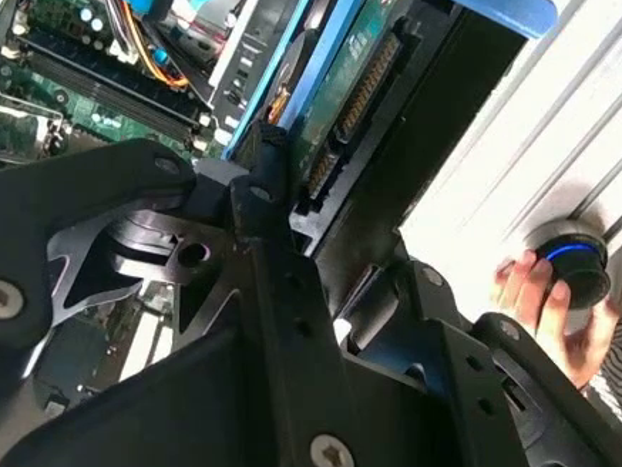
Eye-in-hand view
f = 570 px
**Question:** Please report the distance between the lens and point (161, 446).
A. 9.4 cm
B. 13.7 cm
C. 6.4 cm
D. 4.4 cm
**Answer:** C

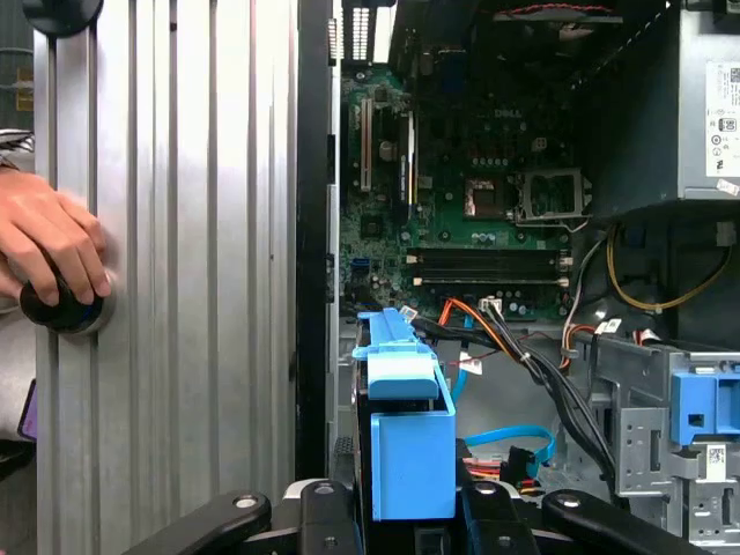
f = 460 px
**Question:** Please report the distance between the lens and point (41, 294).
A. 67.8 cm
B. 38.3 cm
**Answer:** B

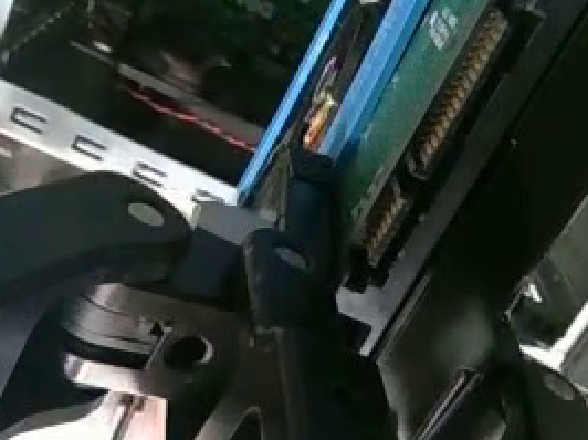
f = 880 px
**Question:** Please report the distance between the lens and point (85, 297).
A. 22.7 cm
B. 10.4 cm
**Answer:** B

